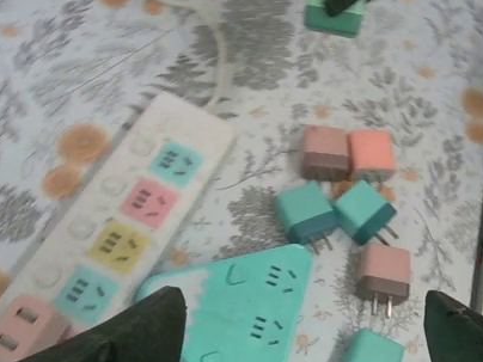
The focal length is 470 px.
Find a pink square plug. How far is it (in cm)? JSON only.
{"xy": [384, 265], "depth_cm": 39.4}
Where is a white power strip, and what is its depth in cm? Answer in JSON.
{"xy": [110, 238], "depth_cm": 35.1}
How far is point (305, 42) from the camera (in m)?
0.50
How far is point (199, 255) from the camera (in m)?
0.39
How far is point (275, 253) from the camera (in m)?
0.37
